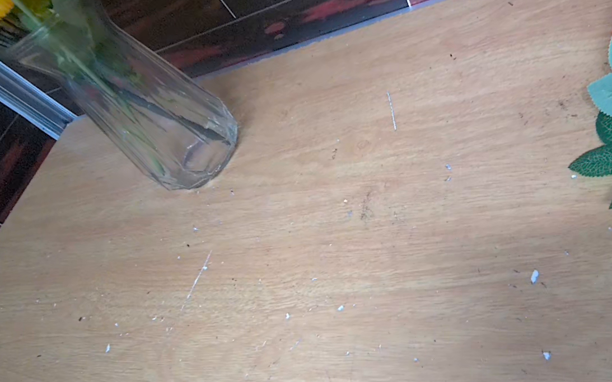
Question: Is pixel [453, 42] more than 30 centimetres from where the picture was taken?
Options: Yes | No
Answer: Yes

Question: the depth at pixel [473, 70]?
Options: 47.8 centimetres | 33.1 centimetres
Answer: 33.1 centimetres

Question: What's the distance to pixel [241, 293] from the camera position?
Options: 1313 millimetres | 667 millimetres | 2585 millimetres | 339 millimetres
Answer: 339 millimetres

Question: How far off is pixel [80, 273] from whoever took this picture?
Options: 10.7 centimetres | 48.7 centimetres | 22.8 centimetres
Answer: 48.7 centimetres

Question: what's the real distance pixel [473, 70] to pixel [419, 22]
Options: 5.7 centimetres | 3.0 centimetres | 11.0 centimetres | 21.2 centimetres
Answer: 11.0 centimetres

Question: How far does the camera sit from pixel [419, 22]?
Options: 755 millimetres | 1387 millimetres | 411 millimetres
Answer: 411 millimetres

